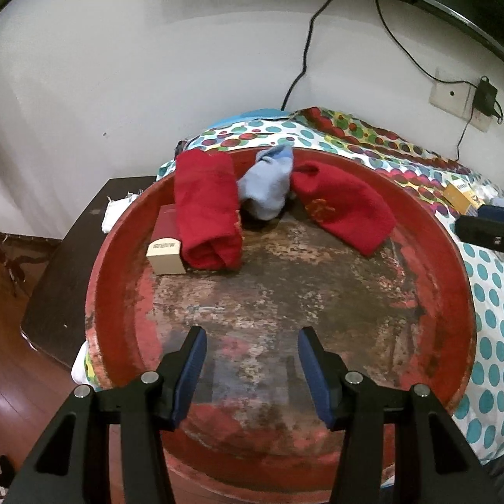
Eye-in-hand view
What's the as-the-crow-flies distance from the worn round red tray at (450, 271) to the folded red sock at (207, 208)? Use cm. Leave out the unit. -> 22.4
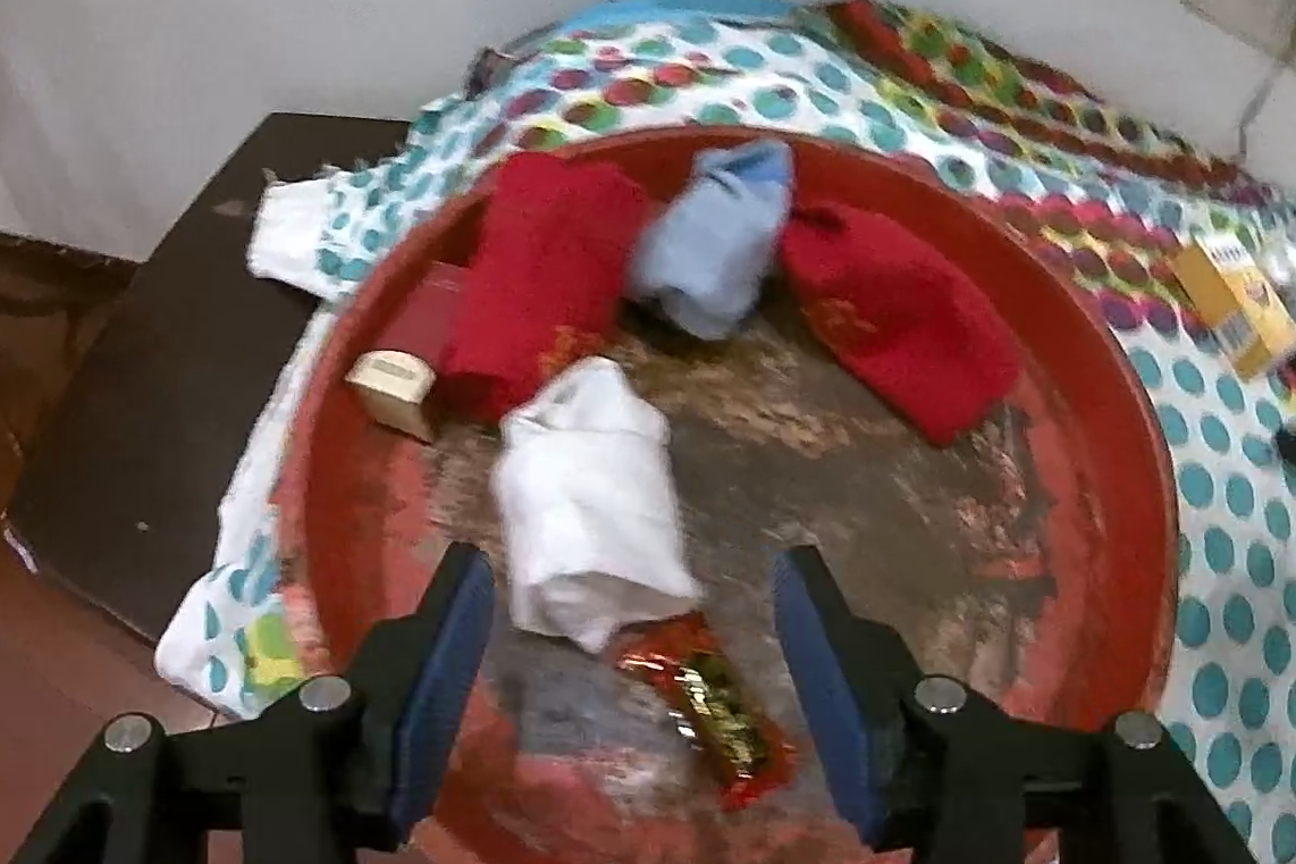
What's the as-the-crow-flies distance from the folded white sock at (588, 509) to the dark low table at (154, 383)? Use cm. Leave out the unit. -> 42.4
